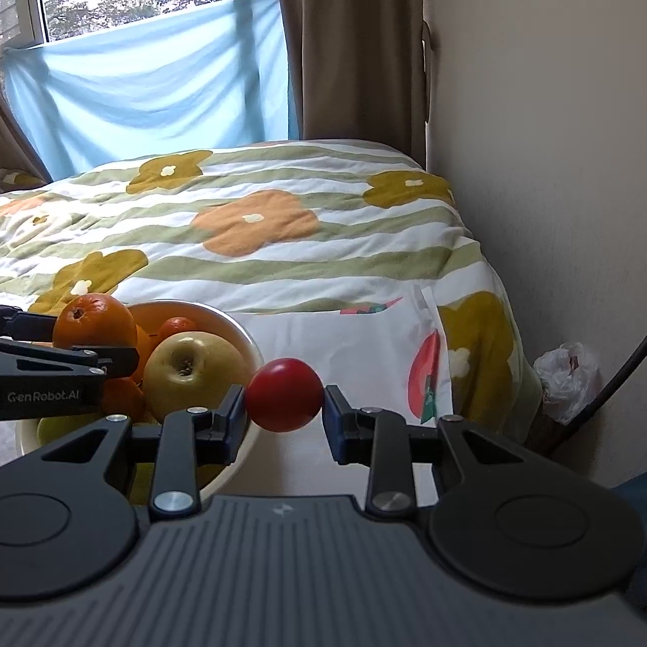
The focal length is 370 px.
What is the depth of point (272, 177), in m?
0.984
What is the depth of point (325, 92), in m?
1.178
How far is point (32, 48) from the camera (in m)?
1.051
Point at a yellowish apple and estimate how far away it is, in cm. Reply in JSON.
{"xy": [191, 369], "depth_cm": 22.1}
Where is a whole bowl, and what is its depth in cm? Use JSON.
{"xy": [150, 313], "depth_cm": 31.2}
